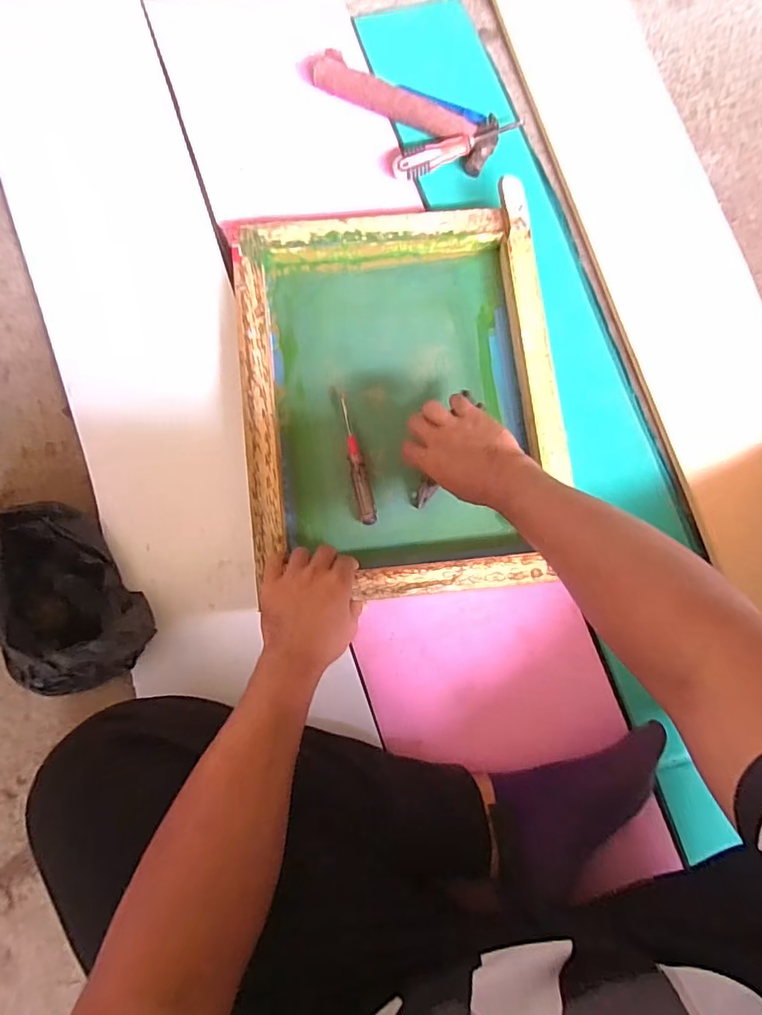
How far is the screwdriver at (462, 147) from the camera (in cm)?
67.6
